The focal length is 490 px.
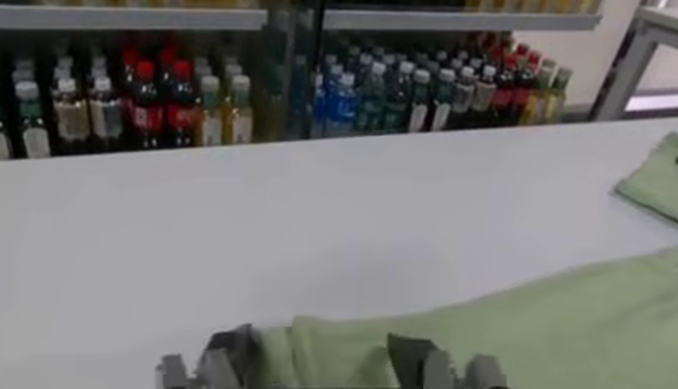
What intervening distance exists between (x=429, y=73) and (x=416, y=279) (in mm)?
1159

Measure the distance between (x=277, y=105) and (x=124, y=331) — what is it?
0.89 m

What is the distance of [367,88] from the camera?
49.16 inches

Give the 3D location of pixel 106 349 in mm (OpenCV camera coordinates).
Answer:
(-105, 70, 209)

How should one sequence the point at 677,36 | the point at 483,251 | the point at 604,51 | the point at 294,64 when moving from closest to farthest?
1. the point at 483,251
2. the point at 294,64
3. the point at 677,36
4. the point at 604,51

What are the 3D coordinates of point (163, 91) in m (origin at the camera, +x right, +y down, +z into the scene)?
(-0.373, -0.217, 1.024)

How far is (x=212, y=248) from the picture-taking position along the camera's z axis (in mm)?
278

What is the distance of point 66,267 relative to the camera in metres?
0.24

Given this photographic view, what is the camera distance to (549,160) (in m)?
0.46

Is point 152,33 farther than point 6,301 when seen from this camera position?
Yes

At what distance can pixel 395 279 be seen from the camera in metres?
0.28

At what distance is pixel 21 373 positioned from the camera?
0.19m

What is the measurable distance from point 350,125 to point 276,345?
1.09 meters

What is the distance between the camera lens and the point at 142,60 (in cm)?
101.8

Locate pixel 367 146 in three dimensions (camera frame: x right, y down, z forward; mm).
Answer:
(22, -39, 417)

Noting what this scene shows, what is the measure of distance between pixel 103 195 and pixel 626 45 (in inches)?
58.22

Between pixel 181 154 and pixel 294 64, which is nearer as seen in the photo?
pixel 181 154

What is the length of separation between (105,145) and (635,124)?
36.81 inches

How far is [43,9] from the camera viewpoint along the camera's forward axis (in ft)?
2.72

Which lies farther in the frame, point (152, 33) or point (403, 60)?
point (403, 60)

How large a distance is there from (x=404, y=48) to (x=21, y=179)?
4.289 feet

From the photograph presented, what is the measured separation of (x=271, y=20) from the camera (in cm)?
102.1

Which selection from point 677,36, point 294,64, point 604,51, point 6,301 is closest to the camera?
point 6,301
